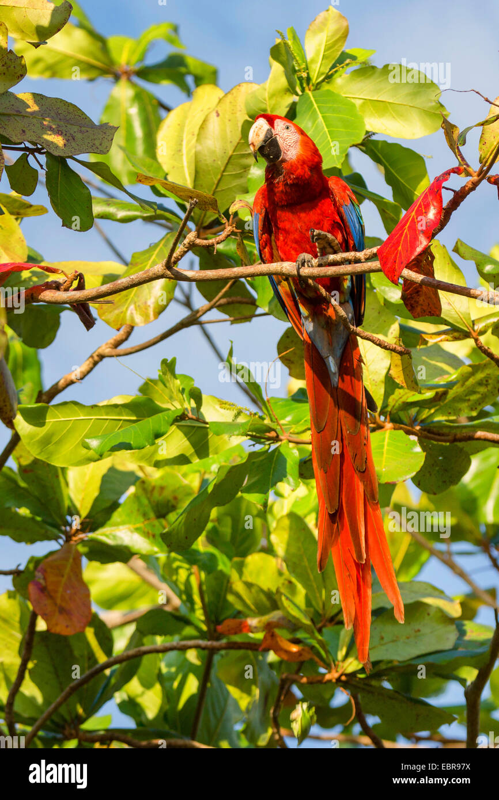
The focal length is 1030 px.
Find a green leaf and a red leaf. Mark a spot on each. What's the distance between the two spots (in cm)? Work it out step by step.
Green leaf: at (75, 427), depth ≈ 169.6 cm
Red leaf: at (414, 229), depth ≈ 130.3 cm
Gap in the image plane ≈ 56.1 cm
Depth gap = 169.6 − 130.3 = 39.3 cm
Total distance = √(gap in the image plane² + depth gap²) = √(56.1² + 39.3²) = 68.5 cm
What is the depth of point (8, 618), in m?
2.037
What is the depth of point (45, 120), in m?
1.508
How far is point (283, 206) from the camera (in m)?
1.939
